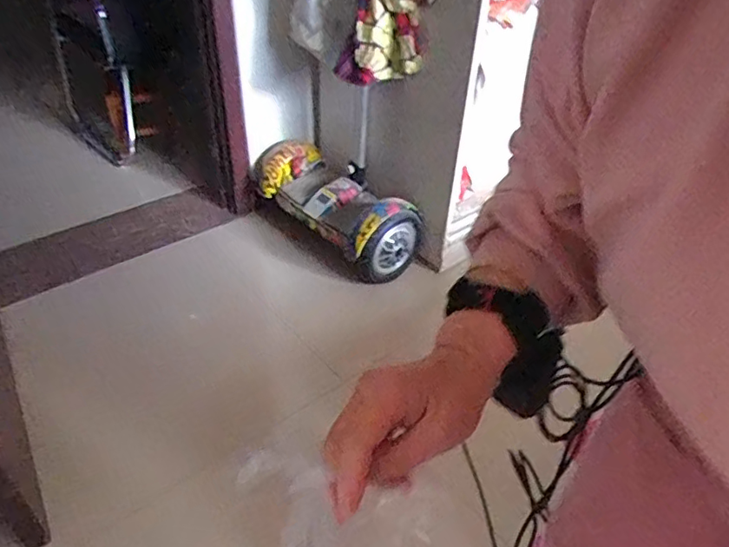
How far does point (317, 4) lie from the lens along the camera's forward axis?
4.682 feet

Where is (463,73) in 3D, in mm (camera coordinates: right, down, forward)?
(239, -484, 1343)

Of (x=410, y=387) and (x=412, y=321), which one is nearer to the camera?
(x=410, y=387)

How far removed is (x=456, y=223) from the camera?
5.598ft

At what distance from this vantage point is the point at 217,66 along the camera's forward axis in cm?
142.3

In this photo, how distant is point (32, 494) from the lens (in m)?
1.071

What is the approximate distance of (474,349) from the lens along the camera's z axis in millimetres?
369

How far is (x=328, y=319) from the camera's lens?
1713 mm

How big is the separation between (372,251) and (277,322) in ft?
1.231

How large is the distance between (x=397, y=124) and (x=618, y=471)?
44.05 inches

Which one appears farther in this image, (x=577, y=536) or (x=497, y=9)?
(x=497, y=9)

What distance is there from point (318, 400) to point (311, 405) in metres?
0.018

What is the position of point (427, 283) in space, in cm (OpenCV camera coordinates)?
(20.7, 3.3, 182.3)

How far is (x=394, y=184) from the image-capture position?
5.459ft

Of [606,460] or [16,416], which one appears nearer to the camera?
[606,460]

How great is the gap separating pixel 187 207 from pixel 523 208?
74.73 inches

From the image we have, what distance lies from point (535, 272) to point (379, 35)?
1.159 meters

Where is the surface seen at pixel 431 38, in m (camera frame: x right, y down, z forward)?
(0.161, -0.563, 1.331)

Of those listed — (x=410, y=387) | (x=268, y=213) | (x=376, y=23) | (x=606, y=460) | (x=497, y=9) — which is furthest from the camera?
(x=268, y=213)

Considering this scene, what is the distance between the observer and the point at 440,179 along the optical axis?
1.545m

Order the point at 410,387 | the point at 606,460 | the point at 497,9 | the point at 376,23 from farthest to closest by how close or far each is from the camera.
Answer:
1. the point at 497,9
2. the point at 376,23
3. the point at 606,460
4. the point at 410,387

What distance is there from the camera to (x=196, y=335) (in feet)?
5.594

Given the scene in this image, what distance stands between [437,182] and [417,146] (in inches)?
4.59
